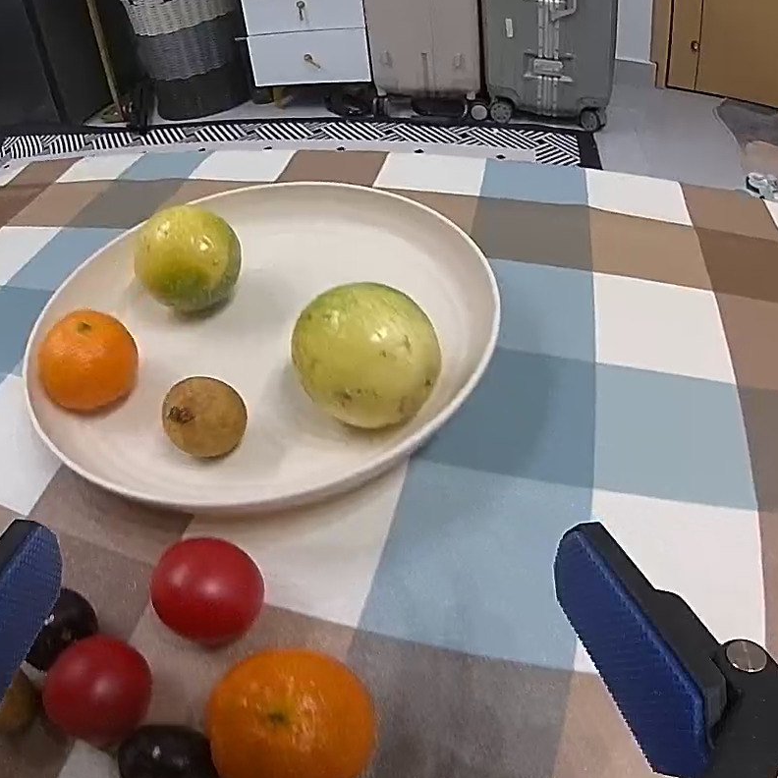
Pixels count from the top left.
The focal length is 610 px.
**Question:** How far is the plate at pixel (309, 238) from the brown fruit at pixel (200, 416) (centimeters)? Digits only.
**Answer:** 13.9

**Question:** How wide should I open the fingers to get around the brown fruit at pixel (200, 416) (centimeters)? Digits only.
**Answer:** 2.9

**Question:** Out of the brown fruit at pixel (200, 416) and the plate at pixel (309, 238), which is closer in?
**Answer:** brown fruit

